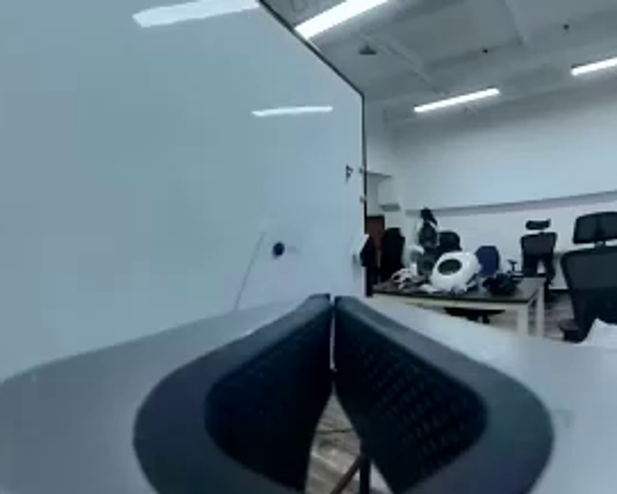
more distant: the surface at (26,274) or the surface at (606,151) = the surface at (606,151)
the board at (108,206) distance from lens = 41.2 centimetres
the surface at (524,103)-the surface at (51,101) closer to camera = the surface at (51,101)
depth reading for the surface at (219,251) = 60.5 centimetres
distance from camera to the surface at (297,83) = 79.8 centimetres
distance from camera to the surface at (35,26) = 27.9 centimetres
